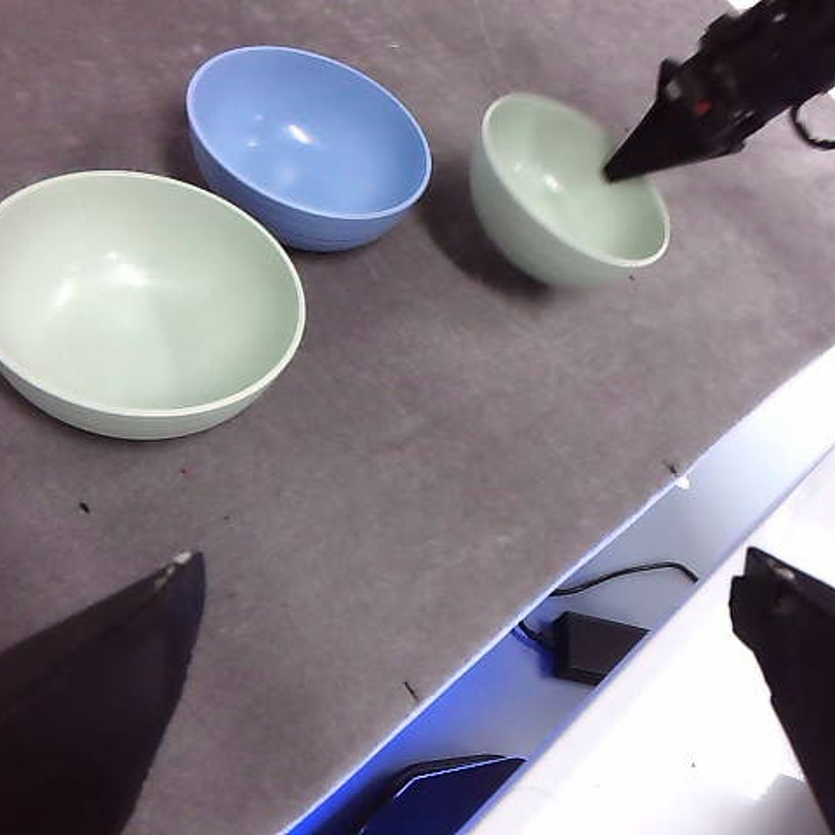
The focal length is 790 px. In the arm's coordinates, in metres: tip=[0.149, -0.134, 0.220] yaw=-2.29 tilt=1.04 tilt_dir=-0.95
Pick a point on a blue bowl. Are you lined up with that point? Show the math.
Blue bowl: pixel (308, 127)
Spot straight below the gripper: (269, 819)
Offset right in the picture ~ -0.036 m (as if seen from straight overhead; perspective puts the point's pixel right of the landing spot)
Offset up in the picture ~ 0.391 m
Picture right, in the arm's axes = (cos(yaw), sin(yaw)) = (cos(-2.29), sin(-2.29)) = (-0.659, -0.752)
Picture up, in the arm's axes = (-sin(yaw), cos(yaw)) = (0.752, -0.659)
Move = offset right * picture right + offset up * picture up = -0.036 * (-0.659, -0.752) + 0.391 * (0.752, -0.659) = (0.318, -0.231) m
Goal = tip + move = (0.149, -0.134) + (0.318, -0.231) = (0.467, -0.365) m
Length of the move = sqrt(0.318**2 + (-0.231)**2) = 0.393 m
Lined up (within 0.02 m)? 0.393 >= 0.02, so no
